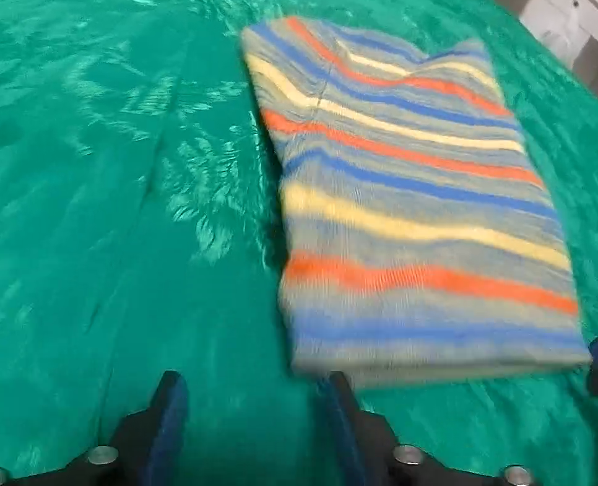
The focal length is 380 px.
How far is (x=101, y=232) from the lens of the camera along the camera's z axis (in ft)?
0.454

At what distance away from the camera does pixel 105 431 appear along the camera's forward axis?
0.327 ft

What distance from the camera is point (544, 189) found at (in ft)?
0.708

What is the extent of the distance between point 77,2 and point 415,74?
0.286 m

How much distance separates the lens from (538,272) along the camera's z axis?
0.177 m

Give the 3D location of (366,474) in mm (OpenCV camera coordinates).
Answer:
(16, 50, 72)

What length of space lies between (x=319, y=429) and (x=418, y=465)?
0.186ft

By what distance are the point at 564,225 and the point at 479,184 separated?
0.384 ft

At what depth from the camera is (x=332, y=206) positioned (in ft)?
0.499

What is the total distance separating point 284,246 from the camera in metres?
0.159

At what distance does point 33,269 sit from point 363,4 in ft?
1.405

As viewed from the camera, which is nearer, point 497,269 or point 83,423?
point 83,423

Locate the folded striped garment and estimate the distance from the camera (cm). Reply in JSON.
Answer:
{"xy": [418, 201], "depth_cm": 17.2}

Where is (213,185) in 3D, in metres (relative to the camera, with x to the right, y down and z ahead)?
(-0.037, -0.026, 0.167)

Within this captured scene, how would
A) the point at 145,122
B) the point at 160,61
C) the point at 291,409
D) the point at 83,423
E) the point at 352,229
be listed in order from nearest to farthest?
the point at 83,423 → the point at 291,409 → the point at 352,229 → the point at 145,122 → the point at 160,61

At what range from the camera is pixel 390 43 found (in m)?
0.291

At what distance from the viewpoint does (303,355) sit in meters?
0.122

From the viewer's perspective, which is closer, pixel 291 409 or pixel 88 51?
pixel 291 409

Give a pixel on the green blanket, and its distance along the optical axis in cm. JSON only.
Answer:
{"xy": [9, 182], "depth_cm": 13.7}
